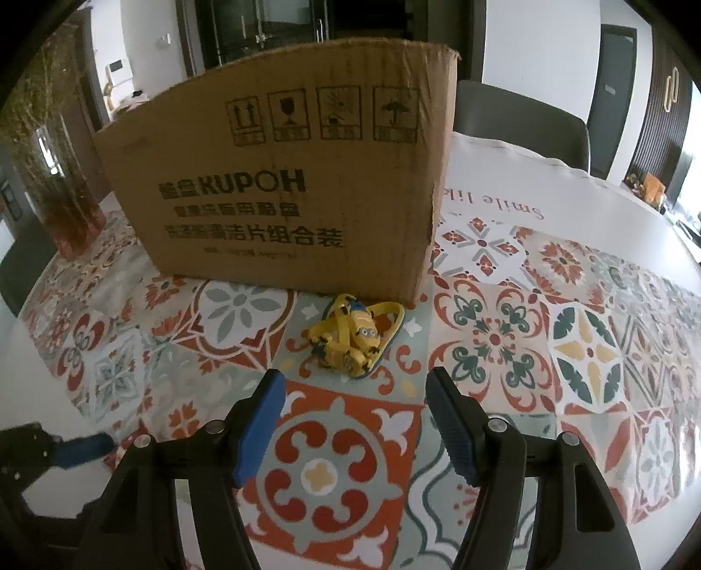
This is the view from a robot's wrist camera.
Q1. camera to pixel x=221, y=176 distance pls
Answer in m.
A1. About 0.117 m

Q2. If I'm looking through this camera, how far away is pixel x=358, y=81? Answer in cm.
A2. About 7.4 cm

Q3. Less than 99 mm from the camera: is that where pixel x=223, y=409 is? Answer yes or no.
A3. No

